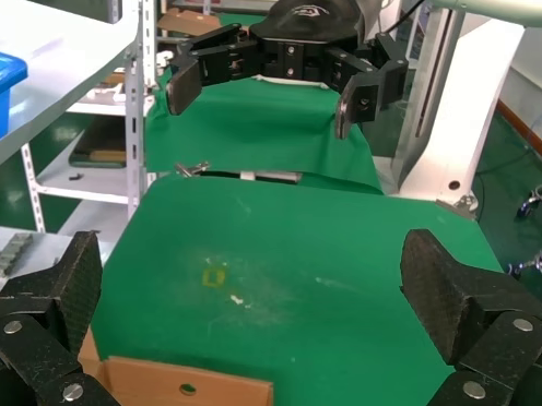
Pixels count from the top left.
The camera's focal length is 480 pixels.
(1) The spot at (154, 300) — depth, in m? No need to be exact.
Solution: 0.62 metres
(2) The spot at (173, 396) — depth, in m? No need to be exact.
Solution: 0.49 metres
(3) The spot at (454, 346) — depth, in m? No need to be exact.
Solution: 0.13 metres
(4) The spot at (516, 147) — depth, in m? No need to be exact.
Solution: 3.23 metres
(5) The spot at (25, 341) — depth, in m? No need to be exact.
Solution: 0.10 metres
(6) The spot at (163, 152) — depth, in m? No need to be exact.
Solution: 1.40 metres
